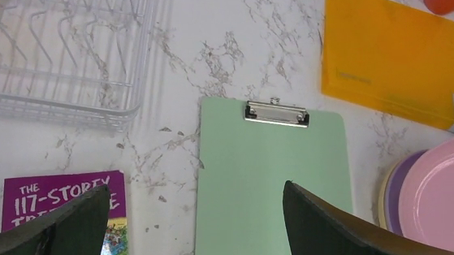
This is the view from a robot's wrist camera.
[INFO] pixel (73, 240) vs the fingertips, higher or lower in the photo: lower
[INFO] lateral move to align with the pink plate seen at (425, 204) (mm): right: 322
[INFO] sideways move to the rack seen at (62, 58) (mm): left: 179
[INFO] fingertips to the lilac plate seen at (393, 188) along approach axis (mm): 149
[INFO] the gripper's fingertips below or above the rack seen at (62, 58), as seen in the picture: below
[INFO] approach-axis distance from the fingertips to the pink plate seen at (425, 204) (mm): 146
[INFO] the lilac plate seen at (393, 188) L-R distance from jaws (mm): right: 260
